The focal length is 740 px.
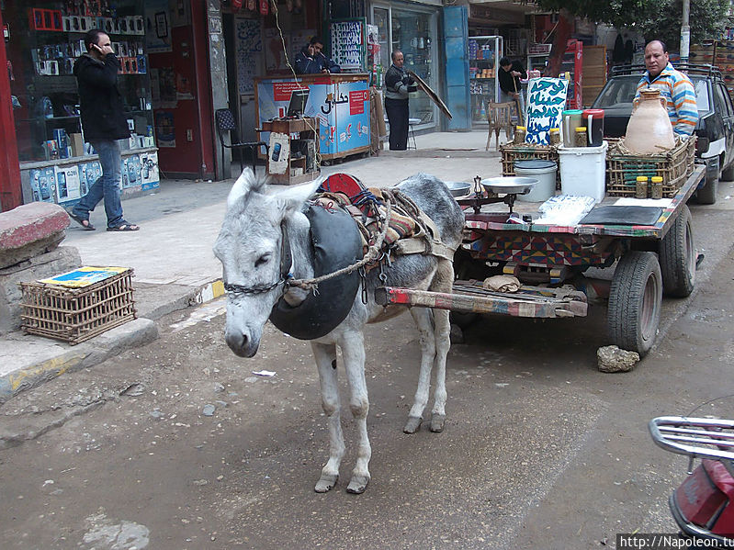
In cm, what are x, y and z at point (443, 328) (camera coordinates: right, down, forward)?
(47, 33, 451)

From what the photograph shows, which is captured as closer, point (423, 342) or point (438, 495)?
point (438, 495)

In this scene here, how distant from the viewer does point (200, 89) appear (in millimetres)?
12017

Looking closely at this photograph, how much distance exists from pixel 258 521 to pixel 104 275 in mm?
2711

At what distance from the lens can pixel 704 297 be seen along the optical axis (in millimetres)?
6523

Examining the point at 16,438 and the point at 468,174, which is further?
the point at 468,174

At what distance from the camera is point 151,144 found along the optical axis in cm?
1149

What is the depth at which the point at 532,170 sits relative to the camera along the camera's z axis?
565 centimetres

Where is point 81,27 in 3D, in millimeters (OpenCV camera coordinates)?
(-3940, -3421, 10219)

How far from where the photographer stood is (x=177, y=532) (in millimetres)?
3391

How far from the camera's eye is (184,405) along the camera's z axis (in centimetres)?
478

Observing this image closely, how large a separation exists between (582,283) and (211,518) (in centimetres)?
321

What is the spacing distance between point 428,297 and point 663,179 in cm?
269

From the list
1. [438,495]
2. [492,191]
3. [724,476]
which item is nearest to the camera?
[724,476]

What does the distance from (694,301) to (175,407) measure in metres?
4.47

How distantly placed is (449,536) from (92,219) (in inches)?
305

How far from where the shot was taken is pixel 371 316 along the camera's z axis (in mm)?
3809

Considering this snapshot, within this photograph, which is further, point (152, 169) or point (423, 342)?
point (152, 169)

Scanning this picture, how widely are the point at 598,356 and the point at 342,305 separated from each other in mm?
2365

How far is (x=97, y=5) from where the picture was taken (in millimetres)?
10507

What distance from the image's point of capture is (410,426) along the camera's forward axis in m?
4.27

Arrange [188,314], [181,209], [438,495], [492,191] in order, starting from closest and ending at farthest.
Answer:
1. [438,495]
2. [492,191]
3. [188,314]
4. [181,209]

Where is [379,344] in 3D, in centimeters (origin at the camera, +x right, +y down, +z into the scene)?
(10, 55, 576)
